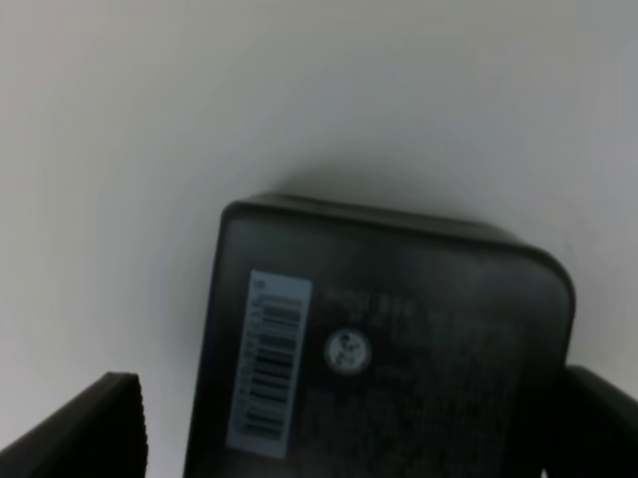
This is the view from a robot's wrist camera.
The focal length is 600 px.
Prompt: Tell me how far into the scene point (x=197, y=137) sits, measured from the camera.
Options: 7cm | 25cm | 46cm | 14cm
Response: 14cm

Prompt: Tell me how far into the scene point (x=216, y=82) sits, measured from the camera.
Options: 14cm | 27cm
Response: 14cm

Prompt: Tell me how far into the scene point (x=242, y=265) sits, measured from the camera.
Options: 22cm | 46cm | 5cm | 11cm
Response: 11cm

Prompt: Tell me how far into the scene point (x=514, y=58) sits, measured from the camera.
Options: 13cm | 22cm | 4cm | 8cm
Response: 13cm

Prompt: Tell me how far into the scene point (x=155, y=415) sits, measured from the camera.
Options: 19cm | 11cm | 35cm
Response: 11cm

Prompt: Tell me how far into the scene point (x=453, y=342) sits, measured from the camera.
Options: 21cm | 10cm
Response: 10cm

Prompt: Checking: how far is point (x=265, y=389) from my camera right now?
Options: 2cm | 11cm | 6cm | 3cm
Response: 11cm

